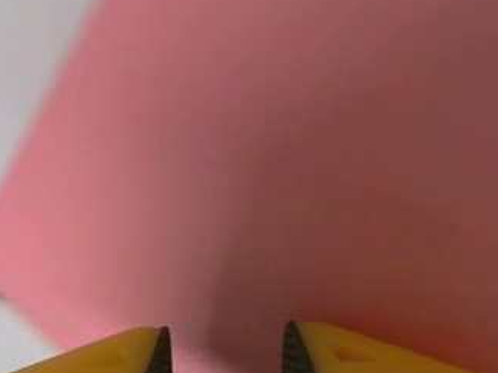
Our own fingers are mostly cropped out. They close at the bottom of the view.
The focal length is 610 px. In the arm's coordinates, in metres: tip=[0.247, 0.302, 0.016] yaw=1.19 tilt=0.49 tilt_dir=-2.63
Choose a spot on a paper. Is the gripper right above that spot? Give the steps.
Paper: at (417, 63)
Spot straight below the gripper: (246, 332)
Offset right in the picture ≈ 0.026 m
Offset up in the picture ≈ 0.044 m
Picture right, in the arm's axes = (cos(yaw), sin(yaw)) = (cos(1.19), sin(1.19)) = (0.372, 0.928)
Picture up, in the arm's axes = (-sin(yaw), cos(yaw)) = (-0.928, 0.372)
Move = offset right × picture right + offset up × picture up = 0.026 × (0.372, 0.928) + 0.044 × (-0.928, 0.372) = (-0.031, 0.040) m
Goal = tip + move = (0.247, 0.302) + (-0.031, 0.040) = (0.216, 0.342) m
Distance to move = √((-0.031)² + 0.040²) = 0.051 m
Lined up (within 0.02 m)? 0.051 ≥ 0.02, so no
